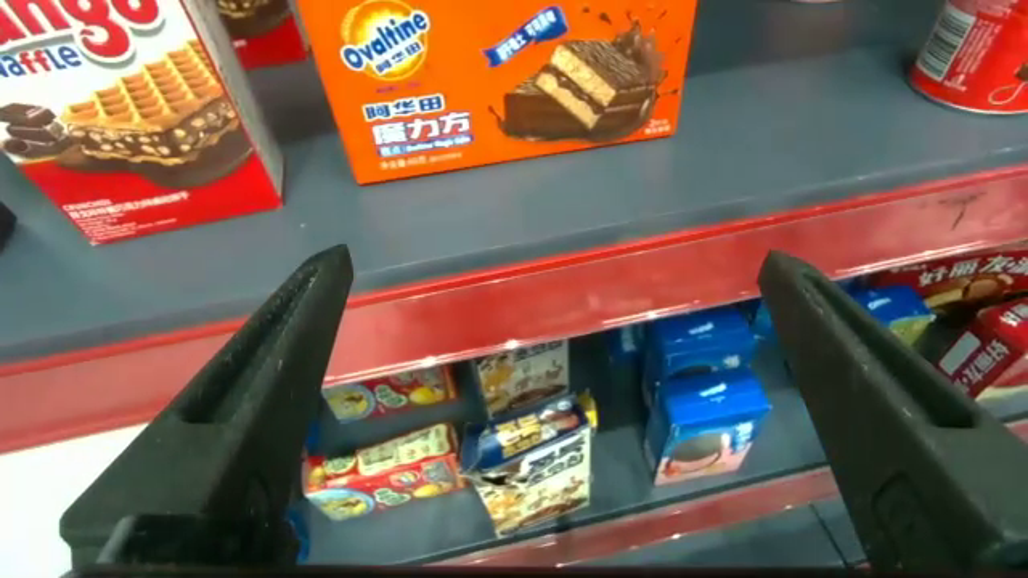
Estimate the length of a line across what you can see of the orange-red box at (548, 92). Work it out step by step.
Actual size ≈ 16.3 cm
Edge pixels: (326, 92), (681, 92)
Size in pixels = 681 − 326 = 355 px
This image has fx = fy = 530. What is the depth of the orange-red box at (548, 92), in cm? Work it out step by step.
Depth = focal length × actual size ÷ size in pixels = 530 × 16.3 ÷ 355 = 24.3 cm
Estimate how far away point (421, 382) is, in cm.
53.1
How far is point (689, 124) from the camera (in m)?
0.283
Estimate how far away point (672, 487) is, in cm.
48.5
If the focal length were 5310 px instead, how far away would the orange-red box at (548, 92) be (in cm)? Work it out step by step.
Depth = focal length × actual size ÷ size in pixels = 5310 × 16.3 ÷ 355 = 243.8 cm
